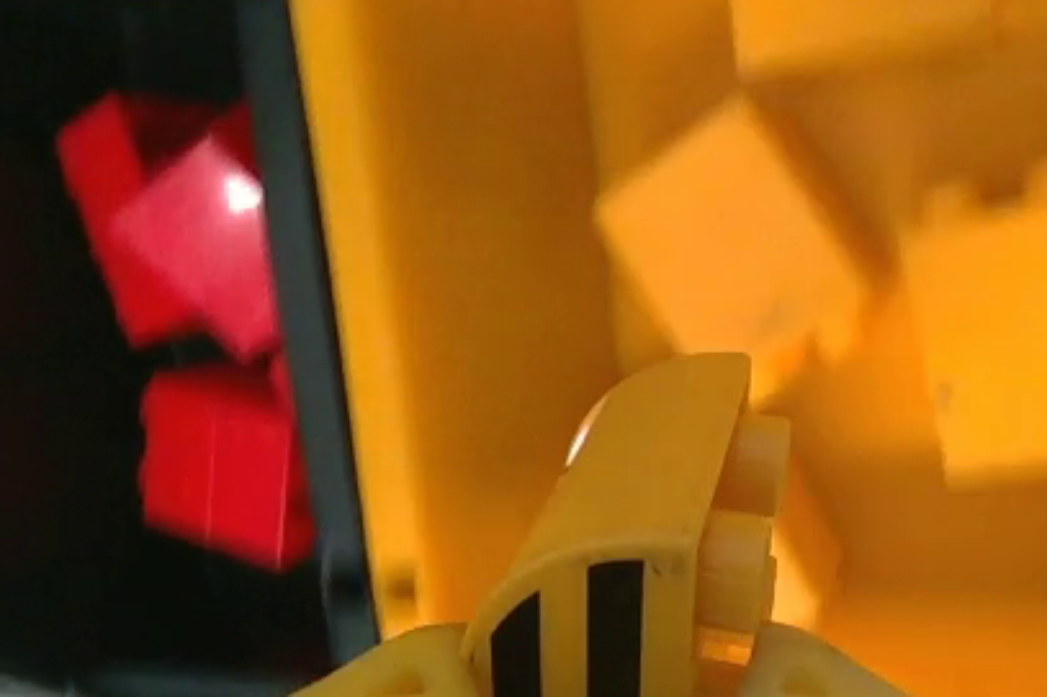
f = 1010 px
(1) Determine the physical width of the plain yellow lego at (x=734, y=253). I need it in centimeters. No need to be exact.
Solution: 3 cm
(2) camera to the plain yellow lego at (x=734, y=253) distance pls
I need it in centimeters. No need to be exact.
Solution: 16 cm
